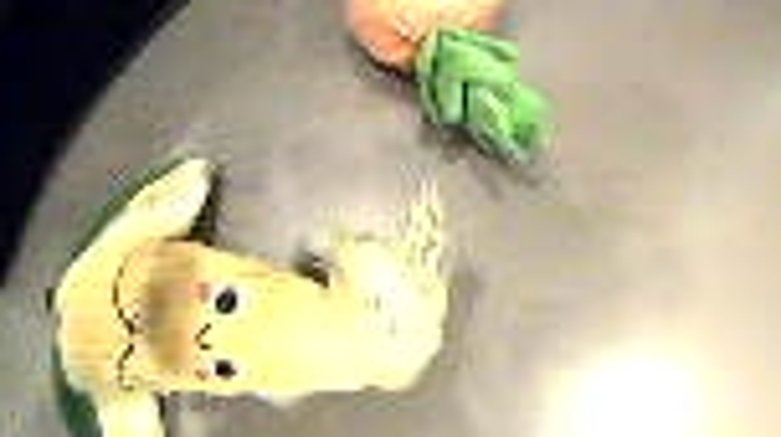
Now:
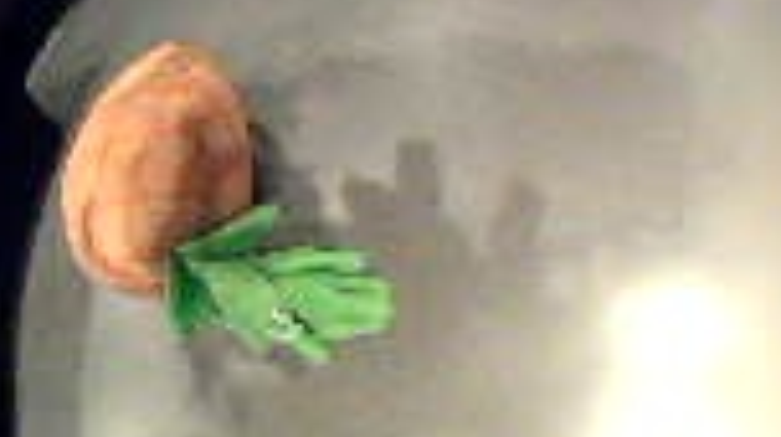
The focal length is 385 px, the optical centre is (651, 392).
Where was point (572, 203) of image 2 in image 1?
[653, 170]
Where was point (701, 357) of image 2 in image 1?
[704, 307]
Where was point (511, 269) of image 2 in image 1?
[604, 186]
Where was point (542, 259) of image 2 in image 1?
[624, 191]
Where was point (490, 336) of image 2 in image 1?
[576, 216]
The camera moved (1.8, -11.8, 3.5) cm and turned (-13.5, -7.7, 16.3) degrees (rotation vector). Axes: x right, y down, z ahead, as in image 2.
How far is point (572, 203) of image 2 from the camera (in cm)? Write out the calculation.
Same point in image 1: (653, 170)
Lens distortion: too large to triangulate
Depth by eye ~ 17.6 cm
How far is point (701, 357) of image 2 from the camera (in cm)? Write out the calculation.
Same point in image 1: (704, 307)
Lens distortion: small
Without the rotation = (704, 307) rotated by (13.5, 7.7, -16.3) degrees = (722, 181)
Parallax in y = 181 - 357 = -176 px
Pixels from centre = 181 - 392 = -211 px
Depth = (focal length * move down - pixels from centre * move ahead) / parallax = (385 * (-11.8) - (-211) * 3.5) / (-176) = (-4543 - (-738.5)) / (-176) = -3804.5 / (-176) = 21.6 cm
